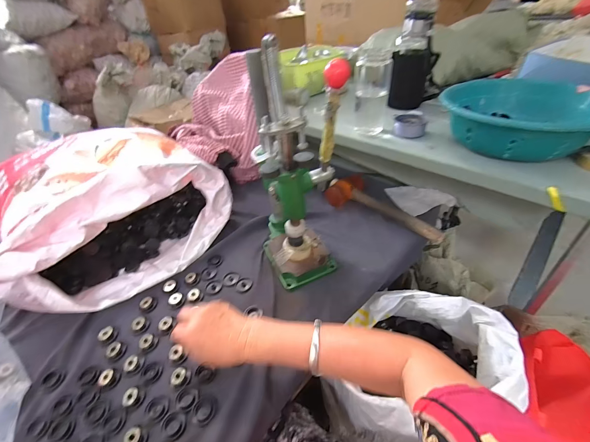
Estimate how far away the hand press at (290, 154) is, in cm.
49.9
